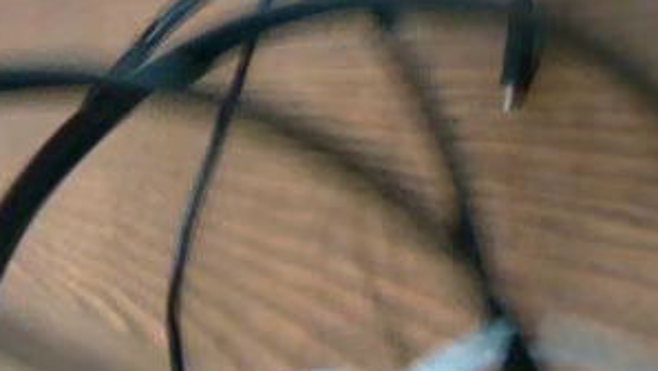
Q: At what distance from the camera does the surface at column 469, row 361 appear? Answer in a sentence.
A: From where the picture was taken, the surface at column 469, row 361 is about 21 centimetres away.
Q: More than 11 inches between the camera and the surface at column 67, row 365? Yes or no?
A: yes
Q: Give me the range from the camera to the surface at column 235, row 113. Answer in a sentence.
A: From the lens, the surface at column 235, row 113 is about 35 centimetres away.
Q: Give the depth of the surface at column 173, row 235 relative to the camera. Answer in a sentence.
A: The range from the camera to the surface at column 173, row 235 is 38 centimetres.
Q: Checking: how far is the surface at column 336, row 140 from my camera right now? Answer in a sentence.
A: Along the camera's viewing axis, the surface at column 336, row 140 is 29 centimetres out.
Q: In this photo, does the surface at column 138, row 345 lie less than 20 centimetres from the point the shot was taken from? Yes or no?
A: no
